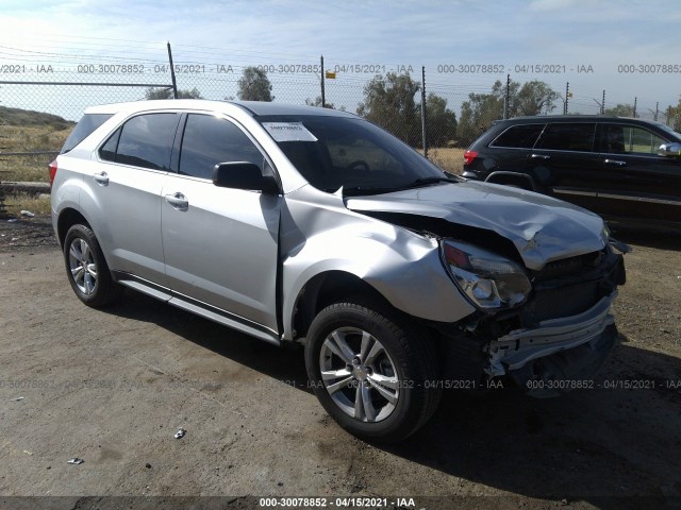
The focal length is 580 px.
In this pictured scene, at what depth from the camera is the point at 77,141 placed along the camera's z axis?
5.25 meters

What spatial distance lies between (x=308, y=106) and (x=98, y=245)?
2.13 metres

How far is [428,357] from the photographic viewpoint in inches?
113

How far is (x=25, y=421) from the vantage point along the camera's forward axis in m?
3.45

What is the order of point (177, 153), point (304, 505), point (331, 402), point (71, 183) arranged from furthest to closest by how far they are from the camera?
1. point (71, 183)
2. point (177, 153)
3. point (331, 402)
4. point (304, 505)

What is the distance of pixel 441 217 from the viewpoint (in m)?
3.02

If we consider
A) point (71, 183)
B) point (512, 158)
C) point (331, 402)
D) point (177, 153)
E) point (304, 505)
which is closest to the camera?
point (304, 505)

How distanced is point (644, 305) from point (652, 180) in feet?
9.94

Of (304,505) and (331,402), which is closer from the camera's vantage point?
(304,505)

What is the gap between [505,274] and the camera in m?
2.89

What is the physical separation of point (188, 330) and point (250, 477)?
211cm

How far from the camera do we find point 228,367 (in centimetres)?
411

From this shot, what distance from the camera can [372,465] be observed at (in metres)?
3.00

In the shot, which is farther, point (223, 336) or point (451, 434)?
point (223, 336)

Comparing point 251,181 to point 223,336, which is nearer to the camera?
point 251,181

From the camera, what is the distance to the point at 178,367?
4137 millimetres

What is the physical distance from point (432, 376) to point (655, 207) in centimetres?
618

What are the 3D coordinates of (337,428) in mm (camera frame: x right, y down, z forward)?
(-15, 1000, 3344)

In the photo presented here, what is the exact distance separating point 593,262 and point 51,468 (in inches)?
125

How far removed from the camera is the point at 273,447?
10.4 feet

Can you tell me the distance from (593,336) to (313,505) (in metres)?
1.81

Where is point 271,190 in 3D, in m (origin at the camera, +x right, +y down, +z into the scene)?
(-0.42, -0.39, 3.53)

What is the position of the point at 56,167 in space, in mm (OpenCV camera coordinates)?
(-2577, -798, 5285)
